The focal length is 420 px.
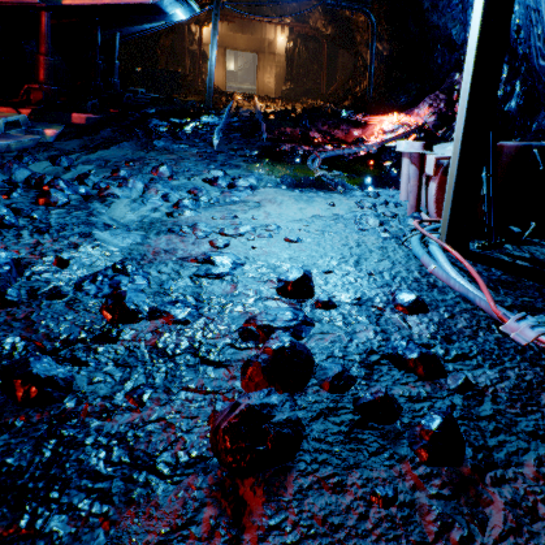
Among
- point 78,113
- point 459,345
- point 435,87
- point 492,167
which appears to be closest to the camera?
point 459,345

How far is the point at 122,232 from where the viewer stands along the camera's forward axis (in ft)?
10.0

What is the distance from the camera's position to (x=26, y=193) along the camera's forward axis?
145 inches

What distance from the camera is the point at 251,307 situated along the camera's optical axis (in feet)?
7.03

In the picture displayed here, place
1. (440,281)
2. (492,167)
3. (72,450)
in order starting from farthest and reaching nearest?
(492,167), (440,281), (72,450)

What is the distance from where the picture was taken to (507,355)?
182cm

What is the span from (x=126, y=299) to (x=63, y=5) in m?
6.93

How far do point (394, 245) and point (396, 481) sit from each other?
7.00 feet

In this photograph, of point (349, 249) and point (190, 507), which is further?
point (349, 249)

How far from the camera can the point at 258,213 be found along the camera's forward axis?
368 centimetres

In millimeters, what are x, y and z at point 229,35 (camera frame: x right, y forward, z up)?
(-2207, 24039, 13176)

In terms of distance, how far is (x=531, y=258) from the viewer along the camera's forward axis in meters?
3.05

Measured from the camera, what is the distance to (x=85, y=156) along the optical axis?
5.22 meters

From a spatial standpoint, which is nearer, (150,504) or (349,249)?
(150,504)

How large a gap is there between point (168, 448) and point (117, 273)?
1.24 m

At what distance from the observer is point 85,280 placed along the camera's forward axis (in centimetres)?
226

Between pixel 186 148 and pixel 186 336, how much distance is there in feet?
16.8

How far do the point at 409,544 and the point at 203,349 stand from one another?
3.53 feet

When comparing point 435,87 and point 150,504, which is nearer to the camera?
point 150,504

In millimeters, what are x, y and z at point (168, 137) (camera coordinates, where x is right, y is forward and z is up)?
(-1692, 7371, 2274)

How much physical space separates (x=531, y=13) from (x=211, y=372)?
498 cm

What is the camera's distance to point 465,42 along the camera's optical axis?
906 cm

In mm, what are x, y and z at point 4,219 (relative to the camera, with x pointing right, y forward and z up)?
(-1569, 2729, 314)
